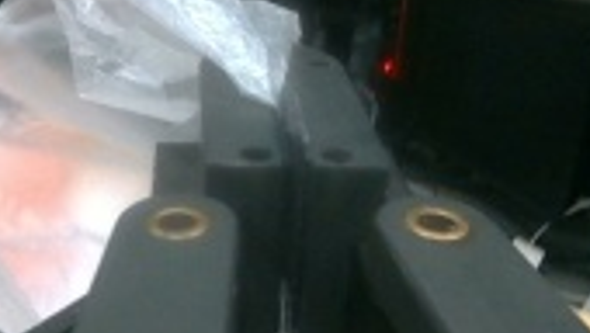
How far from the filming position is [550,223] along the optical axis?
70.28 inches

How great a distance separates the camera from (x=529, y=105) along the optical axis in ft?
5.858

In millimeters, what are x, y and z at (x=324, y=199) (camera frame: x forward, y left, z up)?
(79, -3, -3)

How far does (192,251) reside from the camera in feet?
0.224

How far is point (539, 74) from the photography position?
174.8 cm

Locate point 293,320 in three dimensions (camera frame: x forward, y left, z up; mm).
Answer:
(86, 1, -17)

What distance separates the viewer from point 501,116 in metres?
1.854

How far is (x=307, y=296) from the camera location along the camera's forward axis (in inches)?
3.26

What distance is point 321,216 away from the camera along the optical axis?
0.262 ft

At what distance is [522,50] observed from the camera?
1.774 metres

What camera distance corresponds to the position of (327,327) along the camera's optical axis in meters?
0.084

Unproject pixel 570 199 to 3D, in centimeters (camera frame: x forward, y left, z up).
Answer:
(175.7, -59.7, -6.6)
